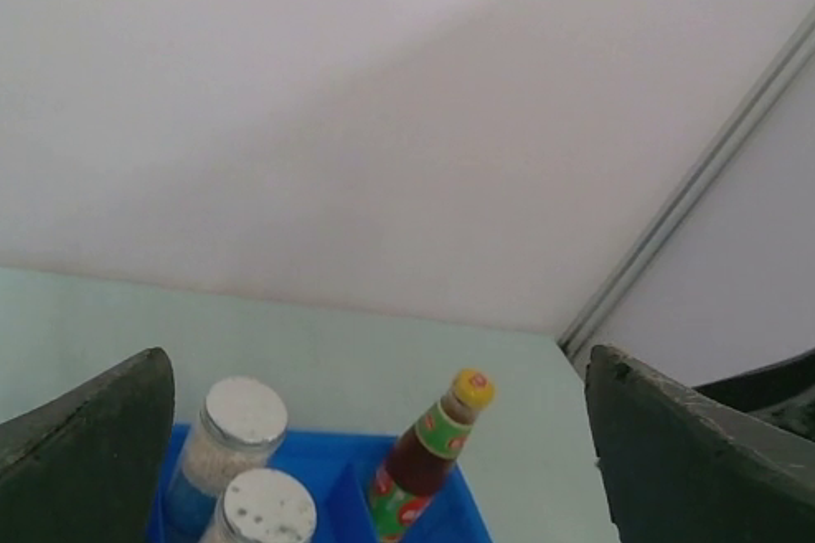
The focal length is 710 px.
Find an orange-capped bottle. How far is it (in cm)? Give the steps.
Location: (409, 477)
Endpoints: (399, 436), (450, 471)
Span in pixels = sqrt((450 - 399)**2 + (471 - 436)**2) = 62 px
Real span ~ 4.8 cm
Distance from the camera = focal length * real span / span in pixels = 710 * 4.8 / 62 = 55.0 cm
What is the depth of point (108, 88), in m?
0.615
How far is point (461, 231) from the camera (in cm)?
87.2
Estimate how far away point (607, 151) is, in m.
0.866
